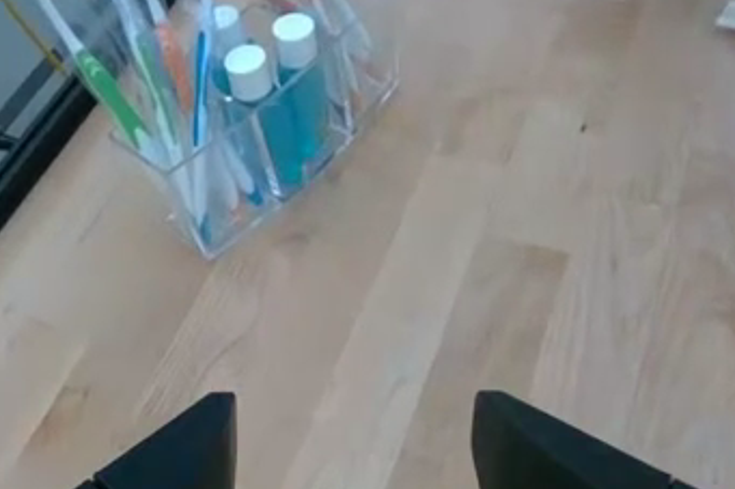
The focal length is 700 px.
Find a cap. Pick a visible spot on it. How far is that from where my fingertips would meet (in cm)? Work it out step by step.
Where the fingertips would meet: at (350, 415), depth ≈ 11.0 cm
Cap: at (248, 70), depth ≈ 36.3 cm
Ahead = object depth - fingertip depth = 36.3 - 11.0 = 25.3 cm
Right of the fingertips ≈ -2.9 cm
Down from the fingertips ≈ -13.5 cm
Straight-line distance = sqrt(ahead^2 + right^2 + down^2) = sqrt(25.3^2 + (-2.9)^2 + (-13.5)^2) = 28.8 cm
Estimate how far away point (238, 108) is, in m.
0.377
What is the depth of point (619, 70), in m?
0.438
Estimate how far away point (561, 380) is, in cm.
33.9
